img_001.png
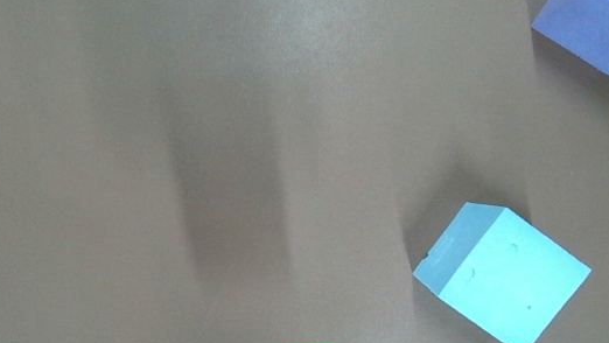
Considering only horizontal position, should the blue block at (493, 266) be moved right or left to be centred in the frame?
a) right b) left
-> b
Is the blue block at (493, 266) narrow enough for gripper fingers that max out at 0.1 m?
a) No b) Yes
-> b
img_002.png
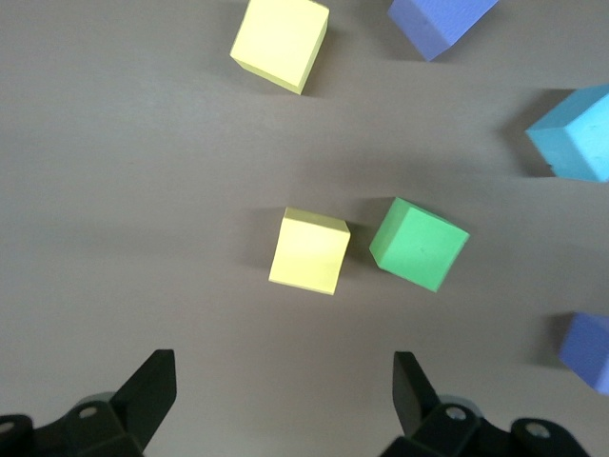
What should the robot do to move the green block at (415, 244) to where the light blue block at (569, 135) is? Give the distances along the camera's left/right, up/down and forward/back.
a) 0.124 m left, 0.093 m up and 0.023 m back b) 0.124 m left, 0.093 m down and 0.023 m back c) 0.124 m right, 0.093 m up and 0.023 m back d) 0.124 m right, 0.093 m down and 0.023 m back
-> c
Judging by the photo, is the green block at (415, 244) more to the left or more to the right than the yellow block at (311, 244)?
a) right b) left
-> a
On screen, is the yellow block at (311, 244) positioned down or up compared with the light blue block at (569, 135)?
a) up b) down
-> b
